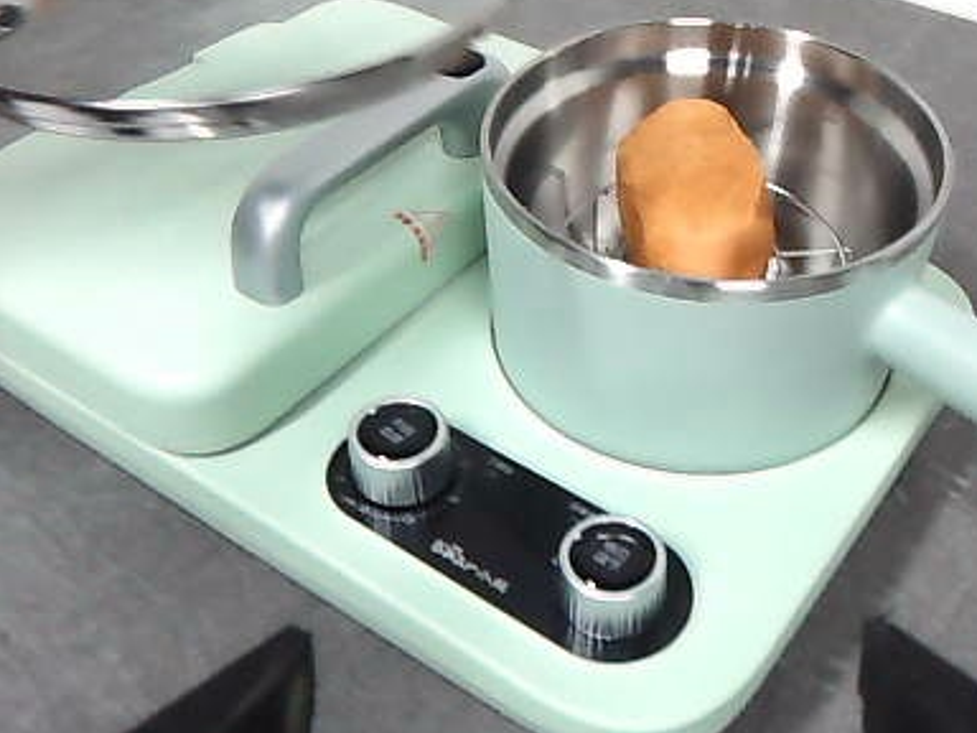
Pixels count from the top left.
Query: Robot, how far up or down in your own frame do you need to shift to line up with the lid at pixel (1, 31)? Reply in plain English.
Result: Around 4.3 cm up, I think.
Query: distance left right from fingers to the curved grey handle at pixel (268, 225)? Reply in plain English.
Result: Estimate: 10.6 cm left.
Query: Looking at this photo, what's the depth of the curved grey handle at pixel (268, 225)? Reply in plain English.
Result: 38.2 cm, roughly.
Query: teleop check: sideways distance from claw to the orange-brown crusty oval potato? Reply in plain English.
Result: That's 3.4 cm right.
